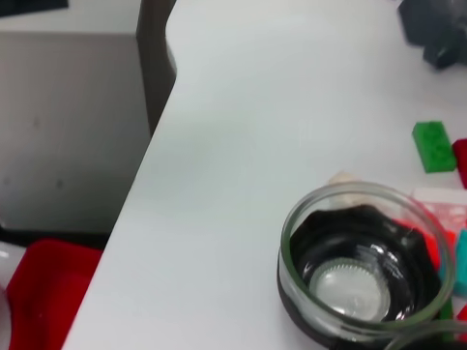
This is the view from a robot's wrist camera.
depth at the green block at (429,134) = 346mm
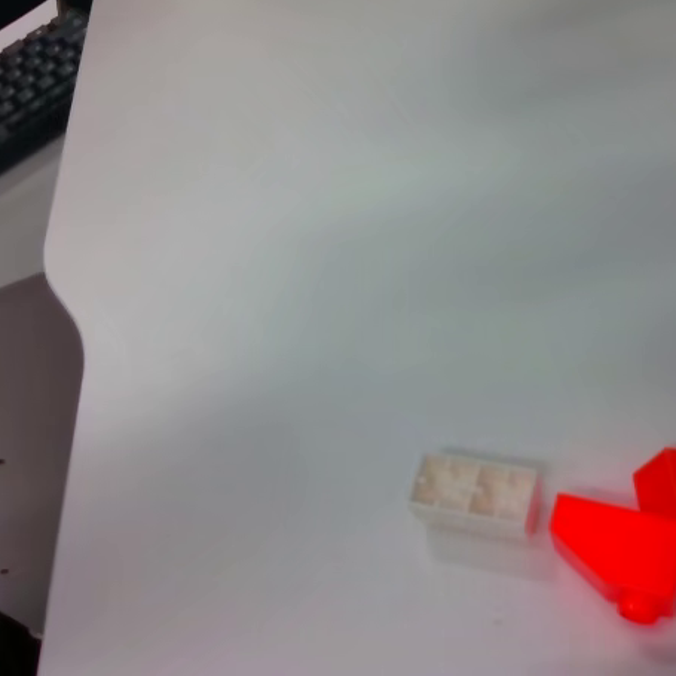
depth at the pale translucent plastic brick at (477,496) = 227mm
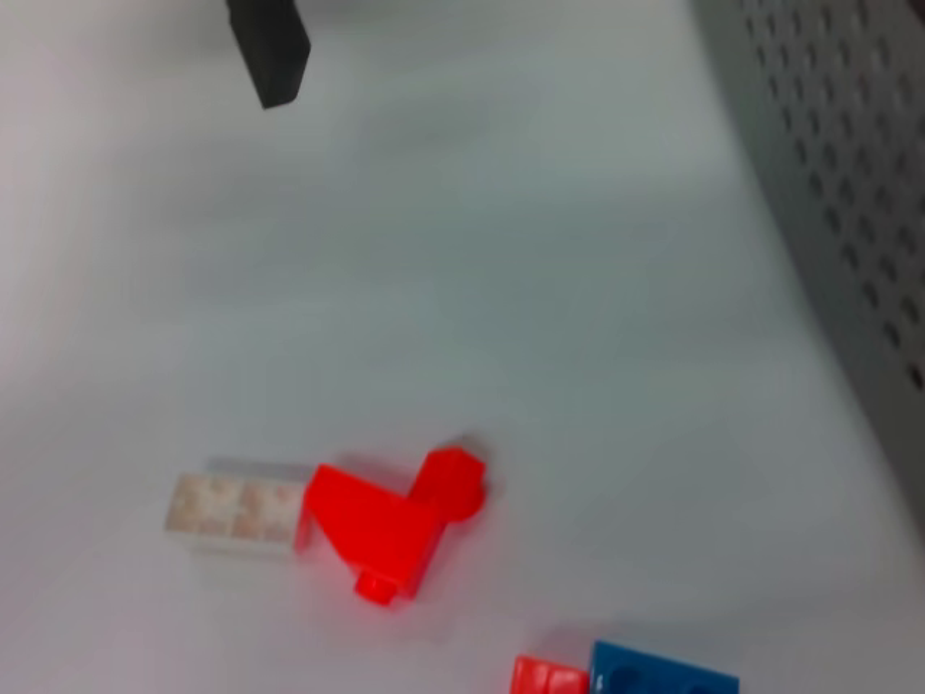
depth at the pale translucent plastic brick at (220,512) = 205mm
